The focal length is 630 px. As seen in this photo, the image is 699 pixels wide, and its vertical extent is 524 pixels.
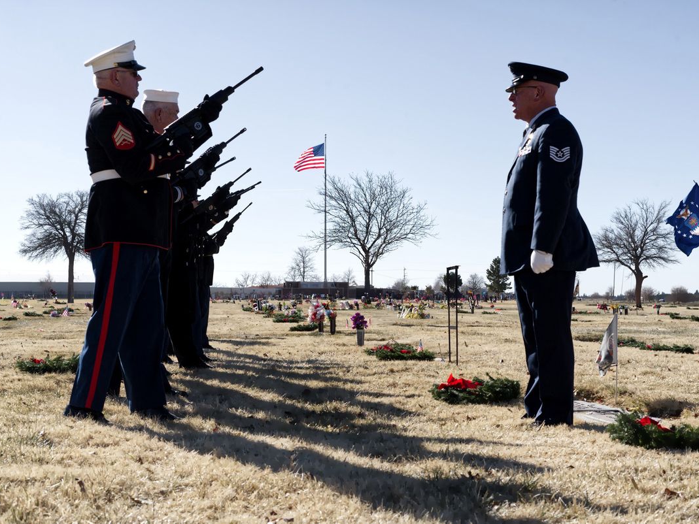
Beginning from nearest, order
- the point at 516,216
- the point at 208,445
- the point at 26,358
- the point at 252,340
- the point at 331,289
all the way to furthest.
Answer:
the point at 208,445 < the point at 516,216 < the point at 26,358 < the point at 252,340 < the point at 331,289

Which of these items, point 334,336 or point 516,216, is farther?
point 334,336

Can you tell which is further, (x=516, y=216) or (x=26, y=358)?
(x=26, y=358)

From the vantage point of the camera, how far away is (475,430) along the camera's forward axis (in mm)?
4608

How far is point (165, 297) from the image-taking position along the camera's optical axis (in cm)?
692

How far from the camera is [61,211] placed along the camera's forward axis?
60.7m

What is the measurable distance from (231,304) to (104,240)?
49.7 m

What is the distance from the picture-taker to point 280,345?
41.9 ft

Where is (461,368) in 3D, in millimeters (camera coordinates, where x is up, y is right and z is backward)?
(-1451, 1527, -8495)

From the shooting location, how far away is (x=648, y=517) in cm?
252

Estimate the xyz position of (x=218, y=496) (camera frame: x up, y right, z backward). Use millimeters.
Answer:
(-989, -551, -2660)

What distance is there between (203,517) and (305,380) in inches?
197

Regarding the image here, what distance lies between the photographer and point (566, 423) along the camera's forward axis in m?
4.61

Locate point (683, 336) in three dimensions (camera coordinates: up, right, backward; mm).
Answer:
(-1876, 8366, -15567)

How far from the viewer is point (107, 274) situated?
169 inches

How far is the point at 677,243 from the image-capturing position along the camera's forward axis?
13.7 meters

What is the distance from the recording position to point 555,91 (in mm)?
4903

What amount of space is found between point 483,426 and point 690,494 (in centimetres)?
204

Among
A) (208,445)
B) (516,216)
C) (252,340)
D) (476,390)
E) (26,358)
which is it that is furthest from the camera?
(252,340)

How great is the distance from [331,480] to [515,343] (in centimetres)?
1076

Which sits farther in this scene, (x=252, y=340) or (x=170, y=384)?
(x=252, y=340)

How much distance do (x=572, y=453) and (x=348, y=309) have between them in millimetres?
34772

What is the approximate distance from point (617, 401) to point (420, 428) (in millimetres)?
2626
